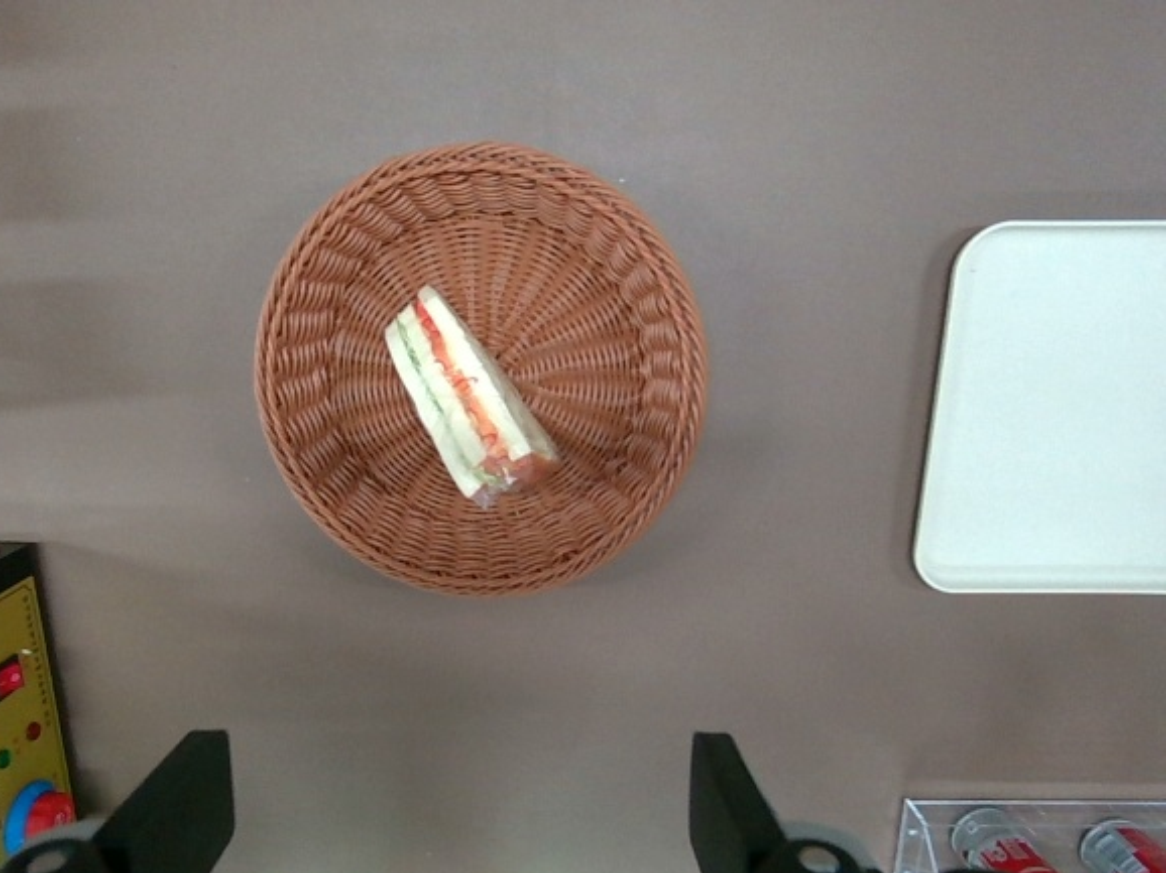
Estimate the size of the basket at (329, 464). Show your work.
Real span ≈ 29.1 cm
Edges: (255, 368), (707, 368)
Span in pixels = 707 - 255 = 452 px
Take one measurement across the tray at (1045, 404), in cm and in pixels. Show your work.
Real span ≈ 26.8 cm
Edges: (1038, 222), (1038, 591)
Span in pixels = 591 - 222 = 369 px
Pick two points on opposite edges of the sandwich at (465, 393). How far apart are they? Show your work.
Real span ≈ 5.5 cm
Edges: (424, 424), (497, 371)
Span in pixels = sqrt((497 - 424)^2 + (424 - 371)^2) = 90 px
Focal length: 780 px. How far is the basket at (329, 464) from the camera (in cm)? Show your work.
Distance from the camera = focal length * real span / span in pixels = 780 * 29.1 / 452 = 50.2 cm
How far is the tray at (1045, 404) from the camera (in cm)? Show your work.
Distance from the camera = focal length * real span / span in pixels = 780 * 26.8 / 369 = 56.7 cm
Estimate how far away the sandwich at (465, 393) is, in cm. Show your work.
Distance from the camera = focal length * real span / span in pixels = 780 * 5.5 / 90 = 47.7 cm
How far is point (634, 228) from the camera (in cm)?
47.5
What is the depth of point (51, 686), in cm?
61.5
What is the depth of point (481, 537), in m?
0.57
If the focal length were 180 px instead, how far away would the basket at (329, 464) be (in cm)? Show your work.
Distance from the camera = focal length * real span / span in pixels = 180 * 29.1 / 452 = 11.6 cm
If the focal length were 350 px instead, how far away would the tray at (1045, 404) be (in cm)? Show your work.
Distance from the camera = focal length * real span / span in pixels = 350 * 26.8 / 369 = 25.4 cm
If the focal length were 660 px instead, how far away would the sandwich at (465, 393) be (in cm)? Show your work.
Distance from the camera = focal length * real span / span in pixels = 660 * 5.5 / 90 = 40.3 cm
